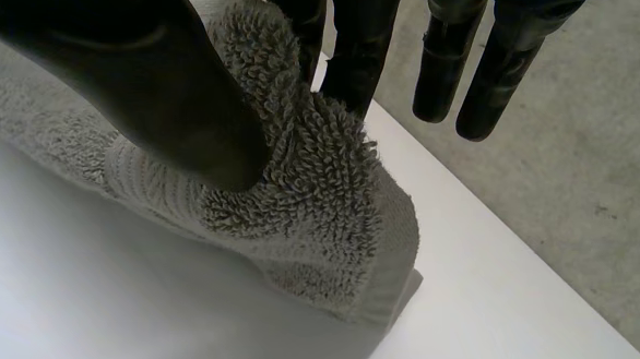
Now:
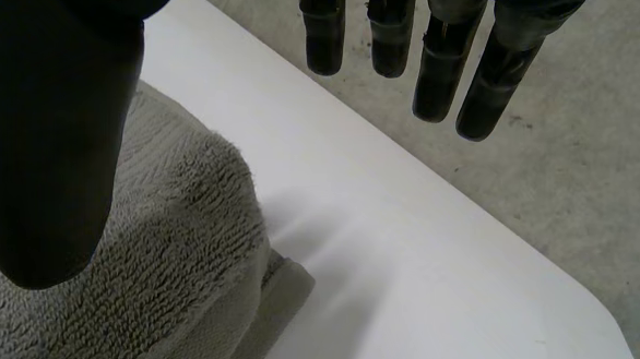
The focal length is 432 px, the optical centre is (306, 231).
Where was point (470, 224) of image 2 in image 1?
[544, 294]
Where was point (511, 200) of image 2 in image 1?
[589, 275]
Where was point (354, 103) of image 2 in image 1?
[459, 173]
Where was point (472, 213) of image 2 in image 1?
[549, 283]
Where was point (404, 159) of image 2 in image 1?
[496, 229]
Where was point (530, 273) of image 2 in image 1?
[591, 345]
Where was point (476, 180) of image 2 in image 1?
[559, 253]
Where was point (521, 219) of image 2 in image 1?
[596, 294]
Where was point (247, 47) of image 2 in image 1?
[377, 122]
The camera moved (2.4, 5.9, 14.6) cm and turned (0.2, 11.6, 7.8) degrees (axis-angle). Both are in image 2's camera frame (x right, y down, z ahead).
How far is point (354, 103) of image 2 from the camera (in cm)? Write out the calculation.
In image 1: (459, 173)
Lens distortion: small
With the camera's turn undone = (459, 173) rotated by (-0.2, -11.6, -7.8) degrees = (358, 164)
Parallax in y = 164 - 103 = 61 px
Pixels from centre = 164 - 231 = -67 px
Depth = (focal length * move down - pixels from centre * move ahead) / parallax = (432 * 5.9 - (-67) * 14.6) / 61 = (2548.8 - (-978.2)) / 61 = 3527 / 61 = 57.8 cm
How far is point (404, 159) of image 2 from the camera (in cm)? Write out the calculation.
In image 1: (496, 229)
Lens distortion: small
With the camera's turn undone = (496, 229) rotated by (-0.2, -11.6, -7.8) degrees = (397, 212)
Parallax in y = 212 - 159 = 53 px
Pixels from centre = 212 - 231 = -19 px
Depth = (focal length * move down - pixels from centre * move ahead) / parallax = (432 * 5.9 - (-19) * 14.6) / 53 = (2548.8 - (-277.4)) / 53 = 2826.2 / 53 = 53.3 cm
